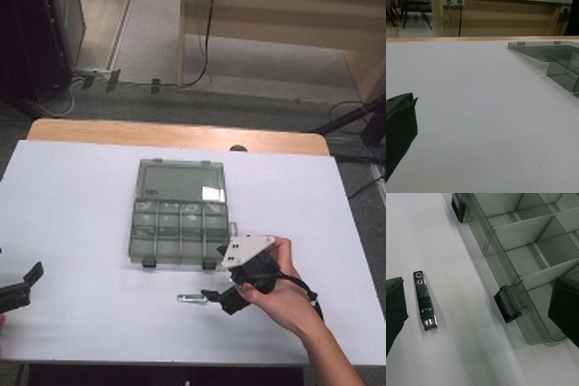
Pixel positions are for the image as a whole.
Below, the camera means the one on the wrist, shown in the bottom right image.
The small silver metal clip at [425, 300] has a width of 1.1 cm.
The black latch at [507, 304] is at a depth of 13.9 cm.
